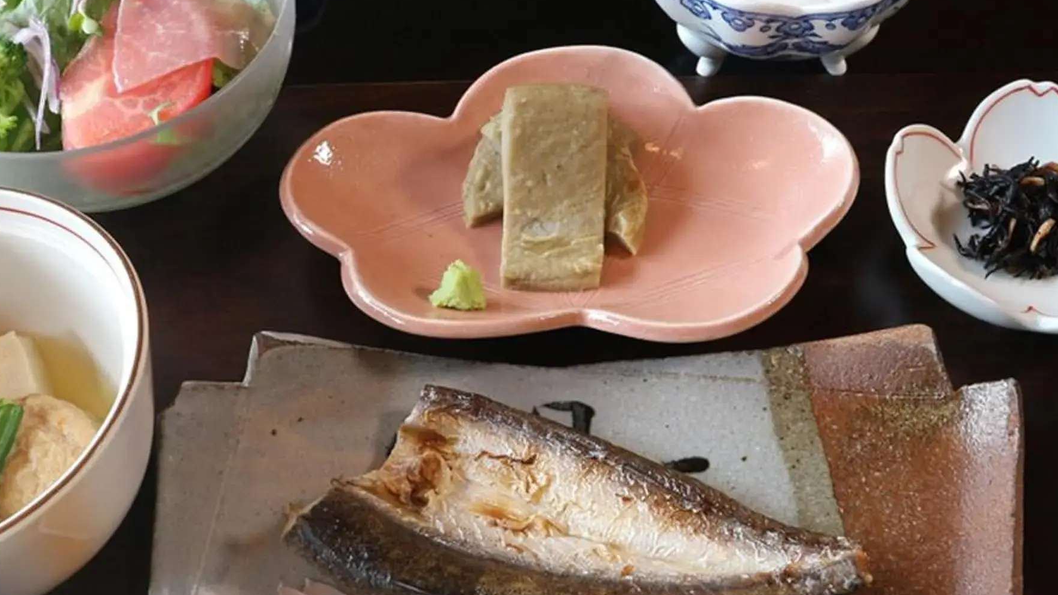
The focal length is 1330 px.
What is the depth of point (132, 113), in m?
0.470
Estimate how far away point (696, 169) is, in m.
0.491
